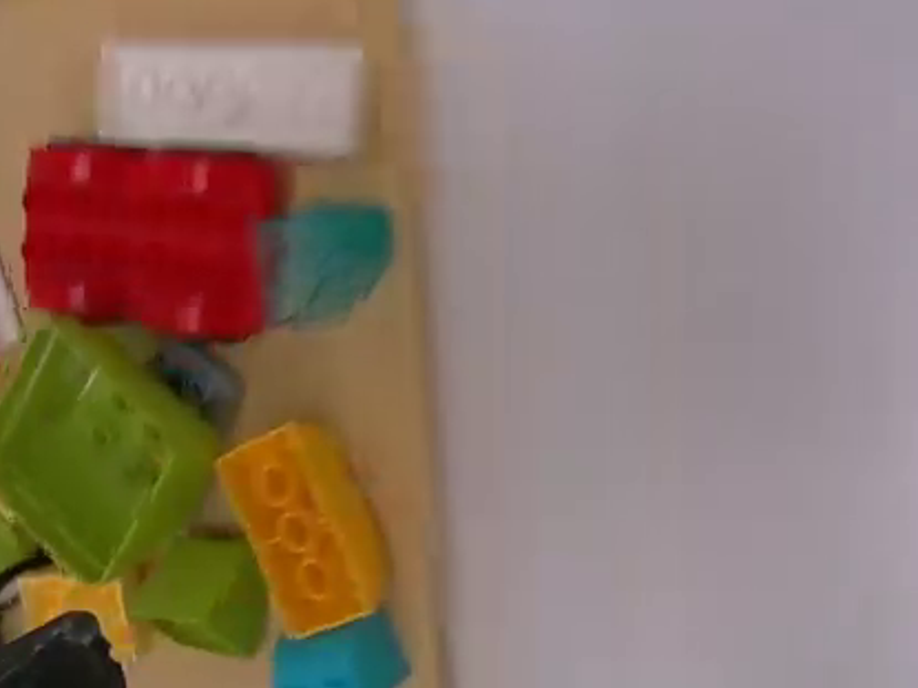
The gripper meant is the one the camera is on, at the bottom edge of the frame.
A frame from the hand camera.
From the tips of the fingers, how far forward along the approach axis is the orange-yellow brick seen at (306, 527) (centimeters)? Depth-wise, along the approach, the orange-yellow brick seen at (306, 527) lies in front of the fingers by 14.8 cm.
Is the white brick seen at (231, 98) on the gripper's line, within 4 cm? No
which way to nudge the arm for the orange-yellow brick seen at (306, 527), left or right Aligning the TCP with the orange-yellow brick seen at (306, 527) requires a shift to the left.
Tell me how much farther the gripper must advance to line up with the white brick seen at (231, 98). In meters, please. Looking down the gripper's axis, the fingertips are behind the white brick seen at (231, 98) by 0.208 m.
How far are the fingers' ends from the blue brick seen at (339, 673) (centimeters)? The distance separating the blue brick seen at (339, 673) from the fingertips is 19.3 cm.
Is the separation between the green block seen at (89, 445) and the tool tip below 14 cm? No
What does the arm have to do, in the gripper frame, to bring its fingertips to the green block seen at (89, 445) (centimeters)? The TCP reaches the green block seen at (89, 445) after a tool-frame translation of 14.4 cm to the left, 8.0 cm down and 17.1 cm forward.
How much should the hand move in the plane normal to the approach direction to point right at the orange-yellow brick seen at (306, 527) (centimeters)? Aligning the claw with the orange-yellow brick seen at (306, 527) in the gripper's frame takes 6.8 cm to the left and 9.6 cm down.
